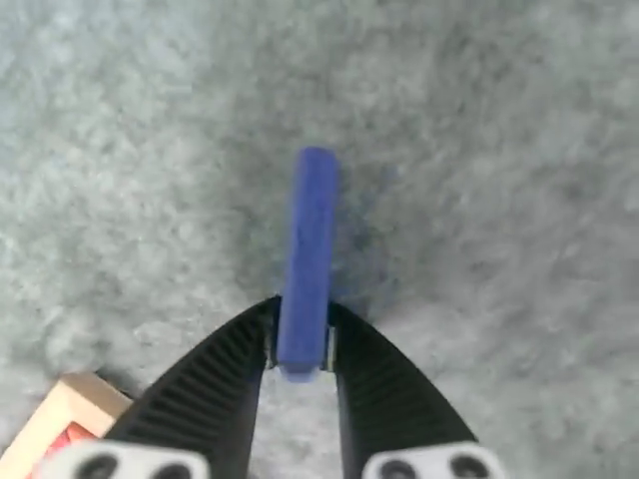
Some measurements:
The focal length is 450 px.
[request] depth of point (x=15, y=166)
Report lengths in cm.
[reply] about 11.5 cm
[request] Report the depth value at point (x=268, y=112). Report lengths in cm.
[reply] about 10.0 cm
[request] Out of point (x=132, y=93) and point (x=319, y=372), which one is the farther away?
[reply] point (x=319, y=372)
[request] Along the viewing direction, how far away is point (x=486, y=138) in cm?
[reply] about 9.6 cm
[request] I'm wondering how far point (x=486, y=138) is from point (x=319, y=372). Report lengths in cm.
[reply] about 7.3 cm
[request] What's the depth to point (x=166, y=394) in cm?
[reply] about 8.9 cm
